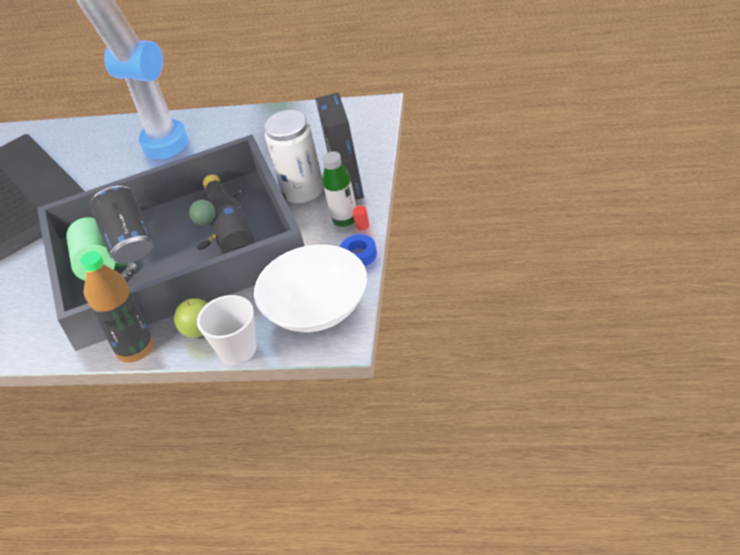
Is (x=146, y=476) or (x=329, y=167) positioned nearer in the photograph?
(x=329, y=167)

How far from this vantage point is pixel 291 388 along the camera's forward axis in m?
2.241

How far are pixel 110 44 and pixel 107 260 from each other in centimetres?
39.2

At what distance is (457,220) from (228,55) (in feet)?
3.961

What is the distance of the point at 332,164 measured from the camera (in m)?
1.580

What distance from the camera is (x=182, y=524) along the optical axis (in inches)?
79.75

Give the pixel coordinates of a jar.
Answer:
(294, 156)

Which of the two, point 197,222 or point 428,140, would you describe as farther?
point 428,140

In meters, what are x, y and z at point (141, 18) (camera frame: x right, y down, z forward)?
(-0.841, -0.954, 3.594)

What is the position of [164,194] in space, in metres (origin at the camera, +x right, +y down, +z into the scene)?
(-0.374, -0.150, 1.771)

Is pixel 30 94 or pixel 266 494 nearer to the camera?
pixel 266 494

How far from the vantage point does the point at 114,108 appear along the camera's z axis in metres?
3.192

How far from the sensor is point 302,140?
1.636 metres

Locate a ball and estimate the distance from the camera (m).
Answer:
[202,212], 1.618 m

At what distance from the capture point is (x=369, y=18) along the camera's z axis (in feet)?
10.995

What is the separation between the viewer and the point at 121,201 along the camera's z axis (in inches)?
62.46

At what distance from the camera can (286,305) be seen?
154.4cm

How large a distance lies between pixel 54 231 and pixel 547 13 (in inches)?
79.87

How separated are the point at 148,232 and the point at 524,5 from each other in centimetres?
206.4
